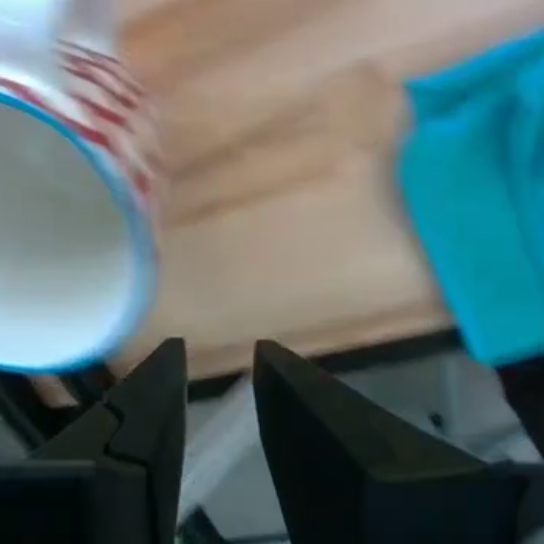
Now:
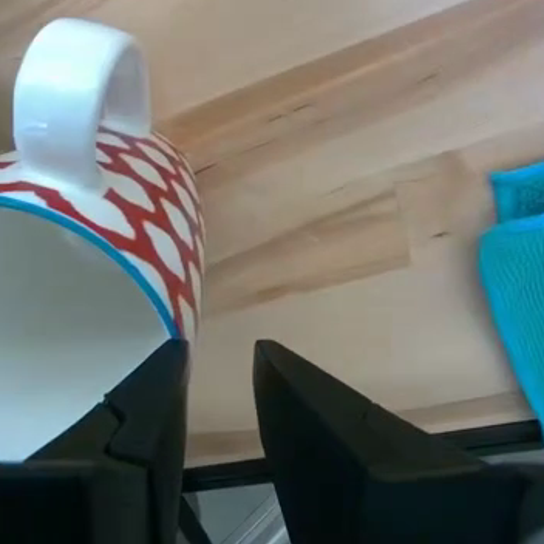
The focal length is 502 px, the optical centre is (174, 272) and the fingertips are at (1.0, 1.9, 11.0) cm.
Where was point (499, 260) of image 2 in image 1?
[414, 164]
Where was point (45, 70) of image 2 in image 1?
out of view
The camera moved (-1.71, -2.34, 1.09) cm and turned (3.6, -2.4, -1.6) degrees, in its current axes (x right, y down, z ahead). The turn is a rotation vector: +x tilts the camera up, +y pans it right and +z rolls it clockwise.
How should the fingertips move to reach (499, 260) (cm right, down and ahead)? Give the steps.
In image 1: (414, 164)
Lens distortion: small
Corrected for the turn = (414, 164) rotated by (-3.6, 2.4, 1.6) degrees = (440, 202)
Parallax in x = 440 - 499 = -59 px
Pixels from centre = 440 - 174 = 266 px
Depth = (focal length · move right - pixels from centre · move ahead) / parallax = (502 · (-1.71) - 266 · 1.09) / (-59) = (-858.42 - 289.94) / (-59) = -1148.36 / (-59) = 19.5 cm
Right of the camera ≈ 12.8 cm
Down from the camera ≈ -0.5 cm
From the fingertips = (right, down, depth) - fingertips = (12.8, -0.5, 19.5) - (1.0, 1.9, 11.0) = (11.8, -2.4, 8.5) cm
Between the fingers? no
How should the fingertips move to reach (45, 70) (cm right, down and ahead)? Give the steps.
In image 1: out of view, so can't triangulate
Estimated depth ≈ 10.3 cm
Right of the camera = (x - centre x) · depth / focal length = (45 - 174) · 10.3 / 502 = -2.6 cm
Down from the camera = (y - centre y) · depth / focal length = (70 - 272) · 10.3 / 502 = -4.1 cm
From the fingertips = (right, down, depth) - fingertips = (-2.6, -4.1, 10.3) - (1.0, 1.9, 11.0) = (-3.6, -6.0, -0.7) cm
Between the fingers? no
